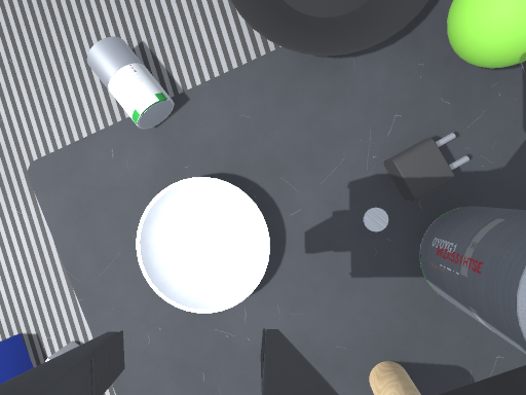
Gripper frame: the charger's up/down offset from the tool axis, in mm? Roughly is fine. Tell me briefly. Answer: Offset is 71 millimeters up.
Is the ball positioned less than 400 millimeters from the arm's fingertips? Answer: Yes.
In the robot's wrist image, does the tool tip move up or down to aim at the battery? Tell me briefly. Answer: Up from the camera's view.
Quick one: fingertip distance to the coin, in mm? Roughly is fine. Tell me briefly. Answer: Estimated at 174 millimeters.
